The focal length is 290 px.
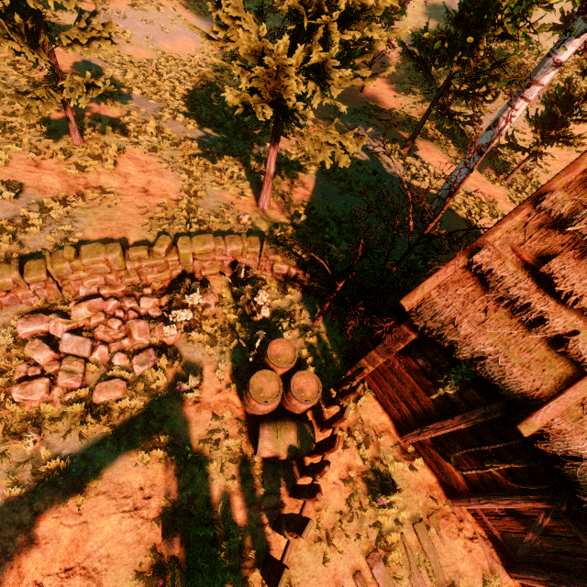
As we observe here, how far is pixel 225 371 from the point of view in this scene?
6.40m

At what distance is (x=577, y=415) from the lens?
11.8 feet

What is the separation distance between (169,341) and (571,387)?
21.7 feet

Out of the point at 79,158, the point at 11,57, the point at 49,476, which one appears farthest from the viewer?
the point at 11,57

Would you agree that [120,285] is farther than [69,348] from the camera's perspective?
Yes

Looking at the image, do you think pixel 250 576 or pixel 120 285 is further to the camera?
pixel 120 285

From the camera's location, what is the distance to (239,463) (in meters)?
5.50

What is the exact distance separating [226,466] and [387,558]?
11.0 feet

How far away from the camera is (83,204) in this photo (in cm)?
804

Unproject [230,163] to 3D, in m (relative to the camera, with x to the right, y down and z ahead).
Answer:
(-2.37, -4.90, 11.08)

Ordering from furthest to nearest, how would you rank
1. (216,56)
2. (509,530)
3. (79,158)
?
(216,56), (79,158), (509,530)

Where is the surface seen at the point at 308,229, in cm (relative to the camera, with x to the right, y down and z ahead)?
(50, -212, 974)

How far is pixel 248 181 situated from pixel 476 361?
367 inches

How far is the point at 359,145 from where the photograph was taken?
331 inches

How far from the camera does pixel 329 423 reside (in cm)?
571

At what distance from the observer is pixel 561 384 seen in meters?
3.66

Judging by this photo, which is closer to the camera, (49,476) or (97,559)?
(97,559)

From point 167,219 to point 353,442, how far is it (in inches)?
301

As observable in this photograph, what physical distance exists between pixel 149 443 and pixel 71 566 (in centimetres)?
175

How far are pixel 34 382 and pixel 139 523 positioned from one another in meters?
2.99

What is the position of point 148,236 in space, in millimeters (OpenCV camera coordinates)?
(-3941, -1554, 7957)

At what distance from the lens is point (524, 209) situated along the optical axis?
411 centimetres

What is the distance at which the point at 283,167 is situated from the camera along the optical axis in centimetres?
1166
